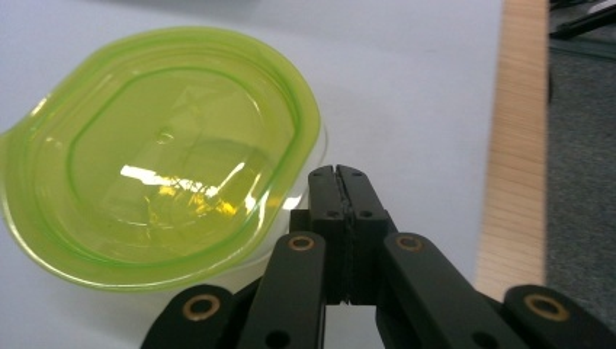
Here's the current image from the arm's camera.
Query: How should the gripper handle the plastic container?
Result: Hold it gently by the rim so the thin plastic isn't crushed and the lid doesn't pop off.
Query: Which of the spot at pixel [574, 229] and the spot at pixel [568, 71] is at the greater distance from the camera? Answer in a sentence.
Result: Of the two, the spot at pixel [574, 229] and the spot at pixel [568, 71], the farther is the spot at pixel [568, 71].
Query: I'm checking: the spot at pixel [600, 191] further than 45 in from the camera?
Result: nope
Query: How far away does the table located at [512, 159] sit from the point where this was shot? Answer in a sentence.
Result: Measured from the camera, the table located at [512, 159] is 7.3 in away.
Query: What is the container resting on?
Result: It is resting on a white tabletop surface.
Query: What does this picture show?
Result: A black robot gripper with closed jaws is beside a clear plastic container with a translucent yellow-green lid, on a white surface with a wooden edge above a grey floor.
